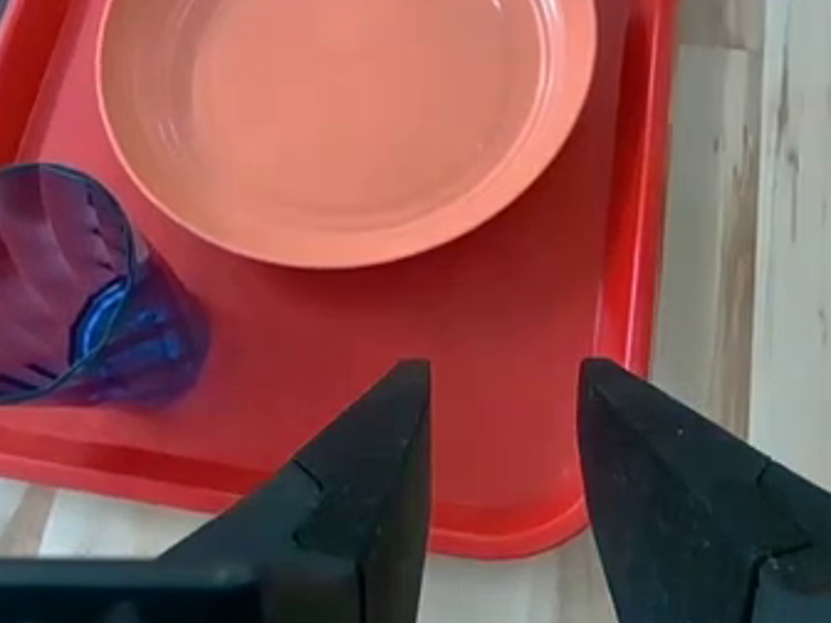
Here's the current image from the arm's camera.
Ignoring sideways offset, the small faceted tumbler is ahead of the fingertips along the tool axis by 9.5 inches.
Compared with the jaws, the small faceted tumbler is off to the left.
